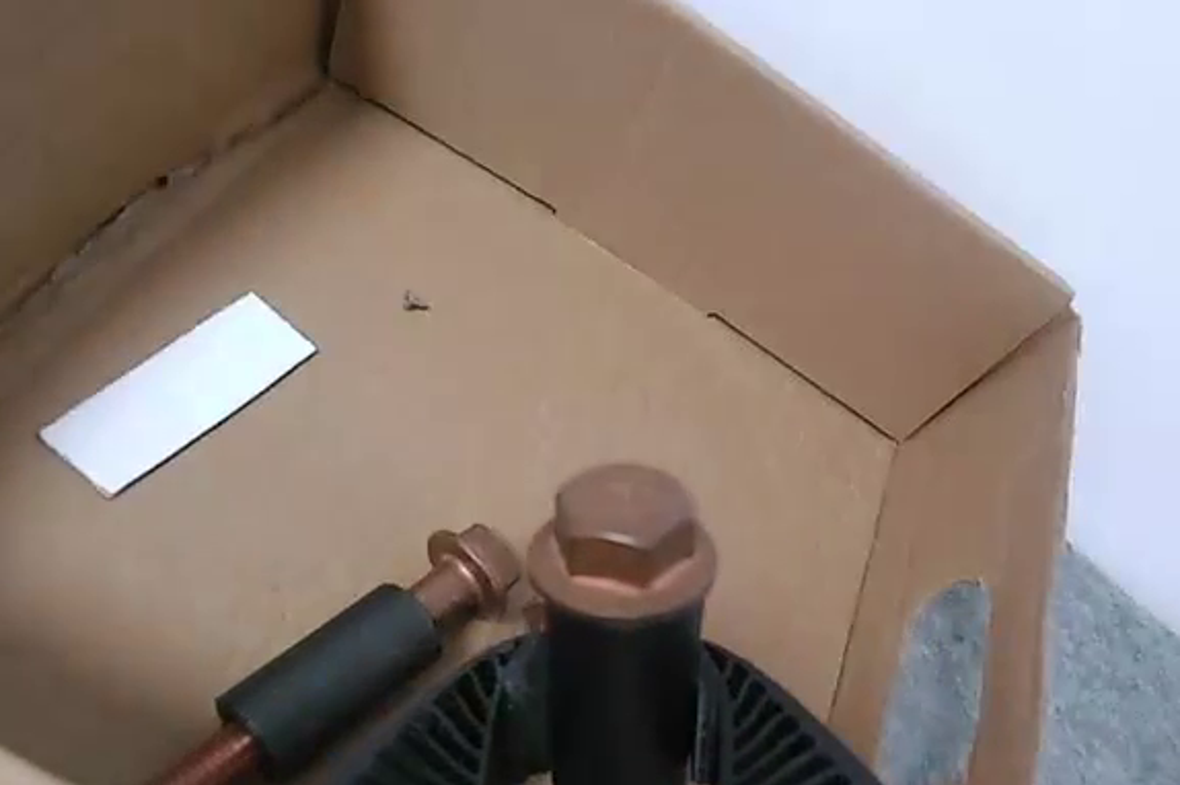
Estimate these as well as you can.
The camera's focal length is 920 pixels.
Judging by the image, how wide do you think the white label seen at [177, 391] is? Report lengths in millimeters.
18 mm

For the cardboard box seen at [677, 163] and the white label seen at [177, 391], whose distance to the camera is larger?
the cardboard box

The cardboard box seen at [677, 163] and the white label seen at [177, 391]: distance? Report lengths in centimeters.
12.1 cm

